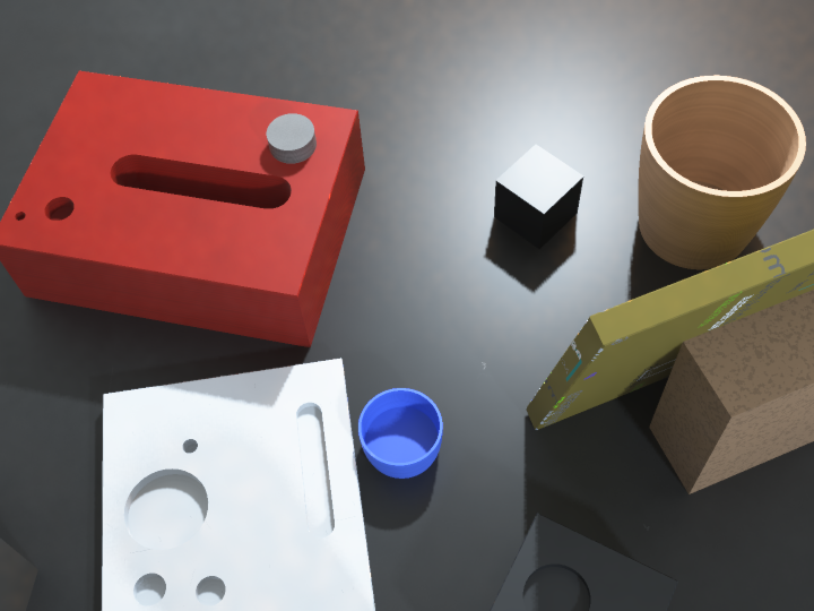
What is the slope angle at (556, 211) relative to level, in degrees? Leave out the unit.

89

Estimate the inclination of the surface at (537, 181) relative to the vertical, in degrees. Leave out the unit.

90

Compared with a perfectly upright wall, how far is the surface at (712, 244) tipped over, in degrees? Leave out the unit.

8

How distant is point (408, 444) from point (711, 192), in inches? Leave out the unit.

7

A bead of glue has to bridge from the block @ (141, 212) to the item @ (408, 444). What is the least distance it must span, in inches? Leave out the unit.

2

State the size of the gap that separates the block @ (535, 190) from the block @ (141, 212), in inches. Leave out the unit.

3

